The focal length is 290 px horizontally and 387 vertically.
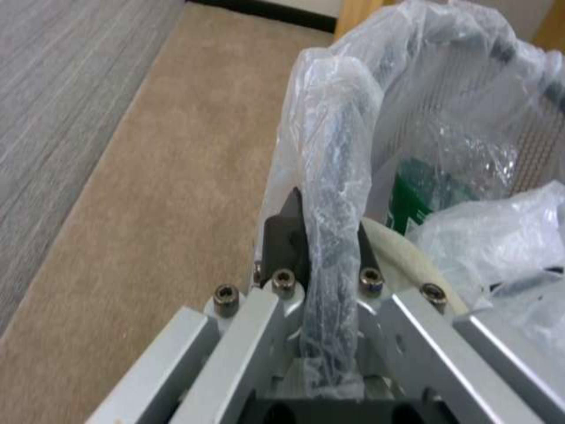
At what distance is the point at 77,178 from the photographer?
0.580 m

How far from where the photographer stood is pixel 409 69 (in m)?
0.143

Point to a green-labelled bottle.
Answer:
(415, 194)

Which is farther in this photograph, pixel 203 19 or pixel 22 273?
pixel 203 19

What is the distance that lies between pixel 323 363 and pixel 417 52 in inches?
4.64

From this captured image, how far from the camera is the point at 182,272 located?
50.7 centimetres

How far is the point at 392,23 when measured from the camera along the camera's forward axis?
0.418ft

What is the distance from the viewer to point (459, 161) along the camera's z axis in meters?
0.185

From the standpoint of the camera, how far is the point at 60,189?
0.558 m

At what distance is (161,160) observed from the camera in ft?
2.129

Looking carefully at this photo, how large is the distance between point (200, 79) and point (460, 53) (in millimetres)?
808

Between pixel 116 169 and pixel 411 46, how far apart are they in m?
0.625

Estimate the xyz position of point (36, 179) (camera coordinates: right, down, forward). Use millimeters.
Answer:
(-487, -51, 564)

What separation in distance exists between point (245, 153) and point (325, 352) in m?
0.630

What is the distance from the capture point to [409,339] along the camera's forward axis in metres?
0.081

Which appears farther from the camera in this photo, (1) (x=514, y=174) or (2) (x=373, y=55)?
(1) (x=514, y=174)

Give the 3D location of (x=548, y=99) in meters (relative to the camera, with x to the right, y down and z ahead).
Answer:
(0.147, -0.047, 0.157)

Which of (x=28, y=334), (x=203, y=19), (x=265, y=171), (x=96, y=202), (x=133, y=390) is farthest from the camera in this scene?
(x=203, y=19)
